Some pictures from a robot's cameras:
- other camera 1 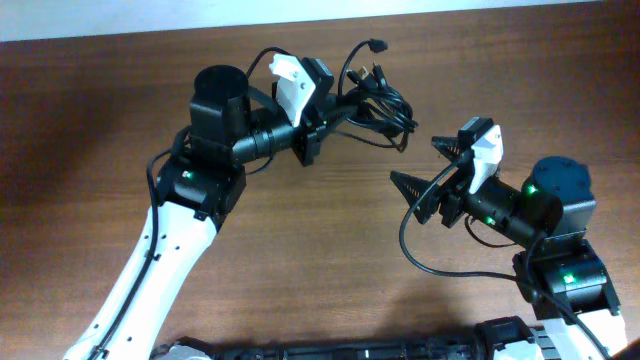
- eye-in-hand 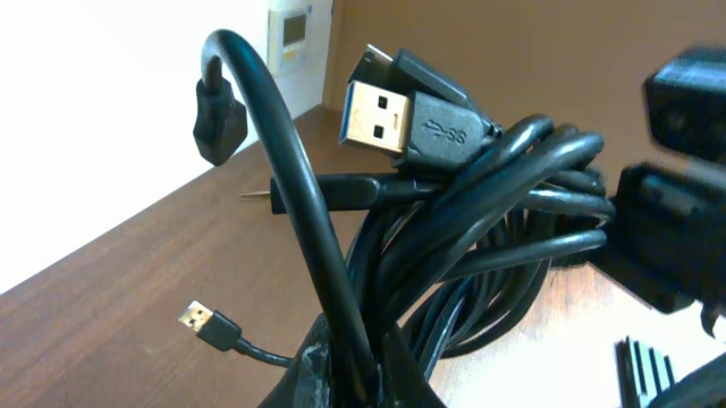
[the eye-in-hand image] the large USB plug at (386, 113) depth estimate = 93 millimetres
